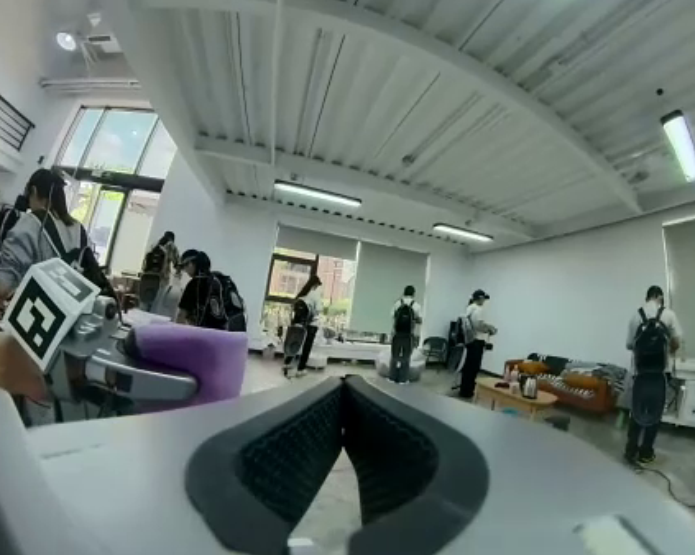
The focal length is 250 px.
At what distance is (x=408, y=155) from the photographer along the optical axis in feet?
8.341

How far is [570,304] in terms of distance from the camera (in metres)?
3.259

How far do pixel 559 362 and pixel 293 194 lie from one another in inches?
205.78

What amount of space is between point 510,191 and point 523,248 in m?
1.922

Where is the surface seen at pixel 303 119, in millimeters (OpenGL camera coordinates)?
(-441, 1563, -2159)

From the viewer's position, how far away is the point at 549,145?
1838mm

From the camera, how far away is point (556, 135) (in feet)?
4.848

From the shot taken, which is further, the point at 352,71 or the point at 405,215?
the point at 405,215

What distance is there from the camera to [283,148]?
2720 mm

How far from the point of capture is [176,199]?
4.107m

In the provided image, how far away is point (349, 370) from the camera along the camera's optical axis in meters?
4.444

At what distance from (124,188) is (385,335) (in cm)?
656.0

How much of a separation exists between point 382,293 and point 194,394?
204.25 inches

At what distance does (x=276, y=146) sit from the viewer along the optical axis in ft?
8.795

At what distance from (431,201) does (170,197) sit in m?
4.717

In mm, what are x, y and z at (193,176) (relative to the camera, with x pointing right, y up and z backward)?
(-3037, 1930, -4167)

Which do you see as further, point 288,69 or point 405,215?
point 405,215

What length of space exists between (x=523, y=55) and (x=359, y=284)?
4.533 metres

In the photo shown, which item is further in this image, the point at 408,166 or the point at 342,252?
the point at 342,252

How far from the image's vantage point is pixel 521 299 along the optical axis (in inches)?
163.58

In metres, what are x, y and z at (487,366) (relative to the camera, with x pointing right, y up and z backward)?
(2.850, -1.880, -4.656)

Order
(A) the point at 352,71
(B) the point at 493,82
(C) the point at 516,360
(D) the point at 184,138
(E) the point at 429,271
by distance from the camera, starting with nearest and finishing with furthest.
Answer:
(B) the point at 493,82 < (A) the point at 352,71 < (D) the point at 184,138 < (C) the point at 516,360 < (E) the point at 429,271

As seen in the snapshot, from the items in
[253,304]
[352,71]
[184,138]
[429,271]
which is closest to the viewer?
[352,71]
